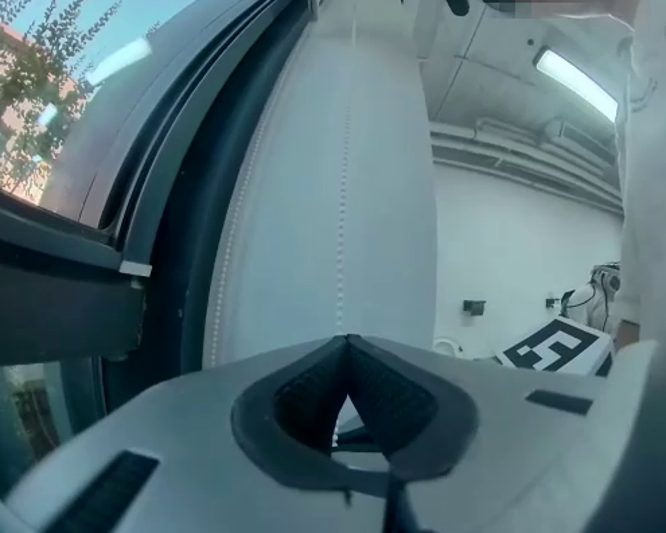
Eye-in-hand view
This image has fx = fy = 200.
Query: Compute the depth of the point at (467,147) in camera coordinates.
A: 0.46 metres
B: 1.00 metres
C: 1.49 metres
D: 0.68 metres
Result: C
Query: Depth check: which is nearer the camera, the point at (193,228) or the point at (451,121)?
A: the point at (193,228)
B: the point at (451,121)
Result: A
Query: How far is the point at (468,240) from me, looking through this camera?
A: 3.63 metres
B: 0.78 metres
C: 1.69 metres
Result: C
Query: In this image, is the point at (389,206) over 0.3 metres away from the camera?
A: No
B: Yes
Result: A
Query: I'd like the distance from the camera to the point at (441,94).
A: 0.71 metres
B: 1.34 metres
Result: B
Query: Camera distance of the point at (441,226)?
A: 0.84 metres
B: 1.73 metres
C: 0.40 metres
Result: B
